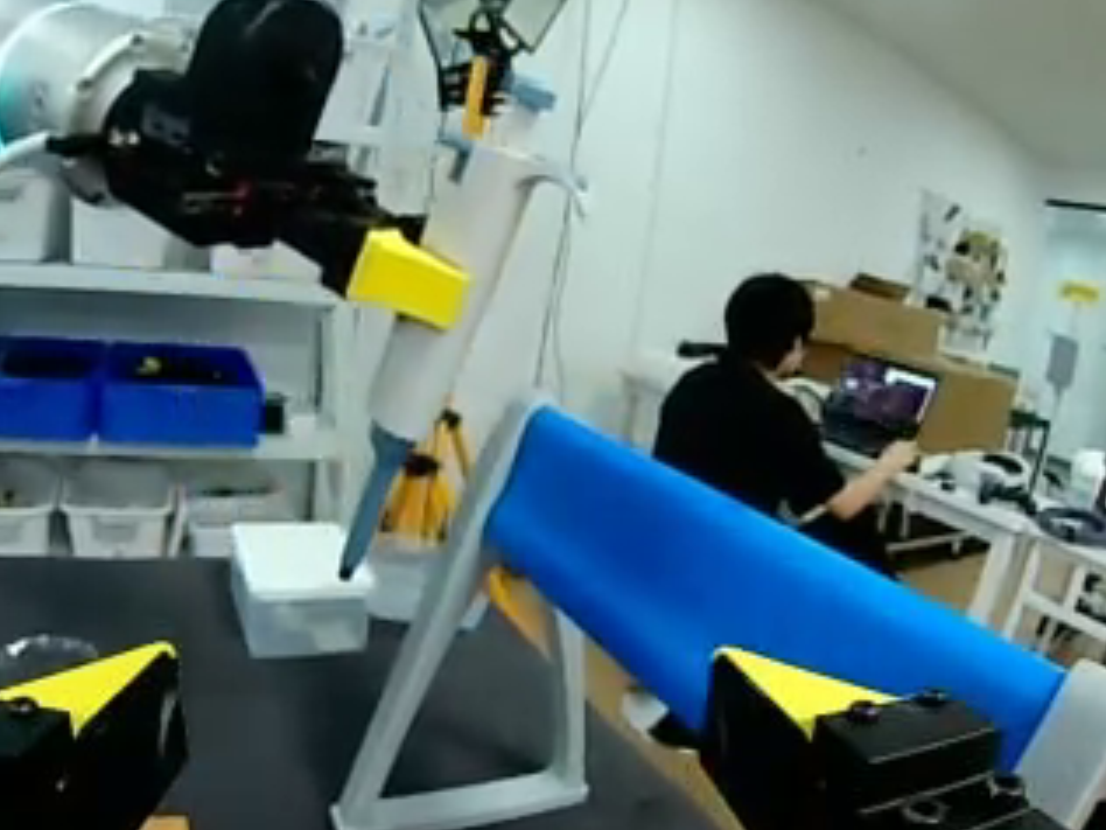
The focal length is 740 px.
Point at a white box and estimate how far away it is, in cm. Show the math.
Pixel: (299, 604)
Opposite edges: (232, 590), (372, 590)
Span in pixels = 372 - 232 = 140 px
True span: about 11.2 cm
Depth = focal length * true span / span in pixels = 740 * 11.2 / 140 = 59.2 cm
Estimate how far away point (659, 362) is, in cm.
252.5
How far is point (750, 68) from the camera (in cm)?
283.2
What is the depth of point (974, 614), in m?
1.299
